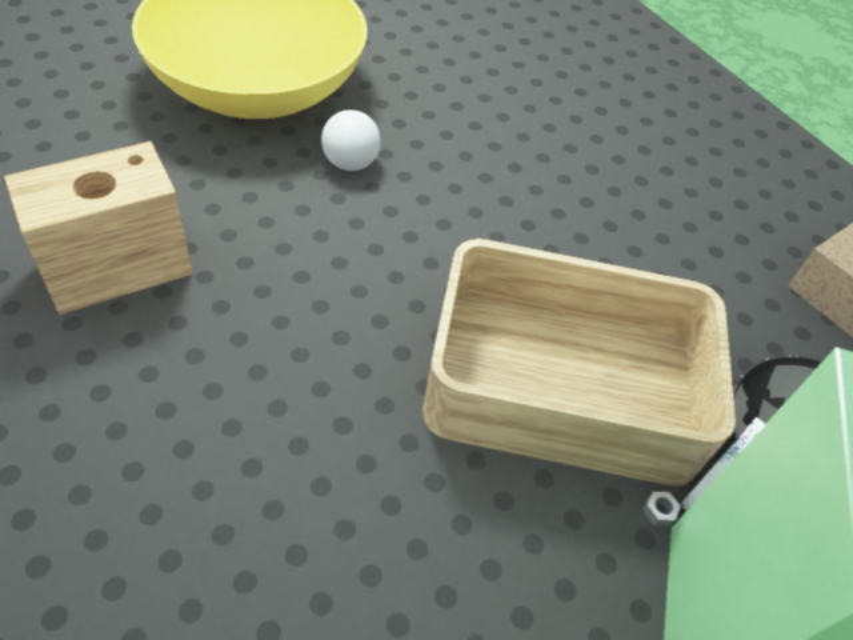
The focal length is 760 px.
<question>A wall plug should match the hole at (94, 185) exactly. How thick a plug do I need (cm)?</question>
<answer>2.4</answer>
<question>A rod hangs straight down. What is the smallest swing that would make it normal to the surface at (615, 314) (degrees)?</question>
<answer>90</answer>
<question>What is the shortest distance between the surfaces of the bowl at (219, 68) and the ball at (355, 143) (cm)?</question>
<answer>1.7</answer>
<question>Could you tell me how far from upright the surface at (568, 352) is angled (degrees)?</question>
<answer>90</answer>
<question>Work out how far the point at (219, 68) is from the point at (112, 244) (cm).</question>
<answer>24.3</answer>
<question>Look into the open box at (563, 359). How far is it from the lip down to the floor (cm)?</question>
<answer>4.7</answer>
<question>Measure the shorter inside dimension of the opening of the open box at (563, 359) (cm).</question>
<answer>10.2</answer>
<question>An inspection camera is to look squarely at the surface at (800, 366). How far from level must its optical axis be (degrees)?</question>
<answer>21</answer>
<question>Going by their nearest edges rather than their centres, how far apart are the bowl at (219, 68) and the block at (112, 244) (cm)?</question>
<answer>7.7</answer>
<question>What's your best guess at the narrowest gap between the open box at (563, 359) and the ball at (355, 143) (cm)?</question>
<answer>12.4</answer>
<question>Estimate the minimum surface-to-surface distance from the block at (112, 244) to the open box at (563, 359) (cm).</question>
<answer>16.5</answer>
